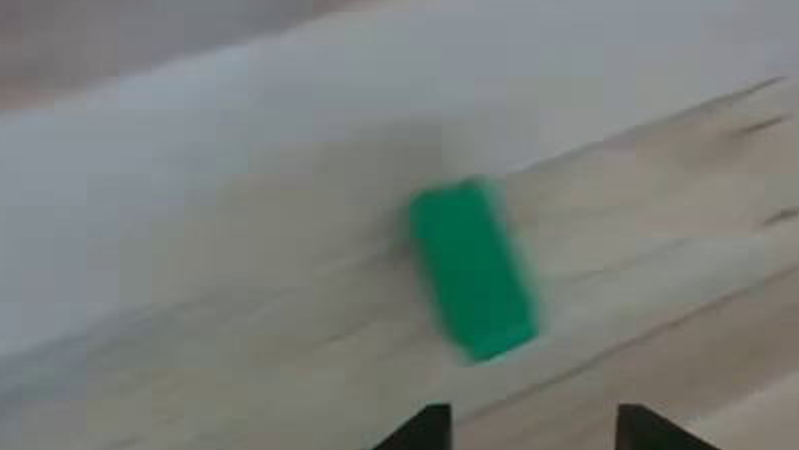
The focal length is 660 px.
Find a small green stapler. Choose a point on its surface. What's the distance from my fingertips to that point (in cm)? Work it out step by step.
Where the fingertips would meet: at (539, 431), depth ≈ 11.0 cm
Small green stapler: at (475, 273), depth ≈ 13.9 cm
Forward = object depth − fingertip depth = 13.9 − 11.0 = 2.9 cm
Right of the fingertips ≈ -1.1 cm
Down from the fingertips ≈ -2.8 cm
Distance = √(forward² + right² + down²) = √(2.9² + (-1.1)² + (-2.8)²) = 4.2 cm
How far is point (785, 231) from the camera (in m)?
0.18
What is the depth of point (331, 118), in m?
0.14
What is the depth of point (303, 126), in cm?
13.8
